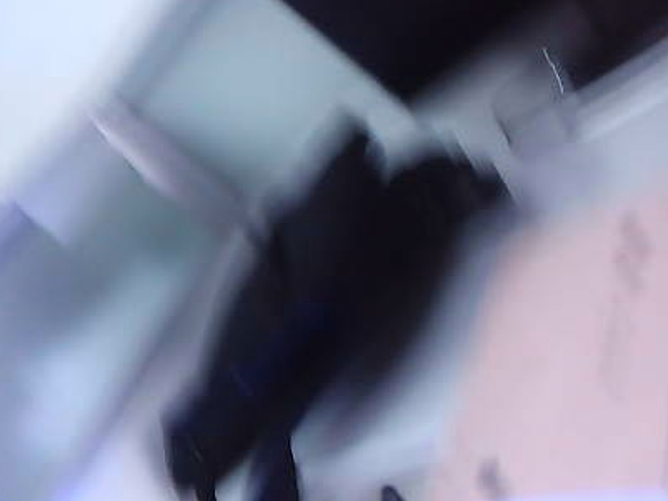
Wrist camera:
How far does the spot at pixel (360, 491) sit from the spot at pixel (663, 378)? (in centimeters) about 31.2 centimeters
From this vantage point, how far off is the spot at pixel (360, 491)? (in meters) about 0.622 meters
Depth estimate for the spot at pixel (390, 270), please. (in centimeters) about 64.4 centimeters
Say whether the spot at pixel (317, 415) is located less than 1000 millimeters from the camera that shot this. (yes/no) yes
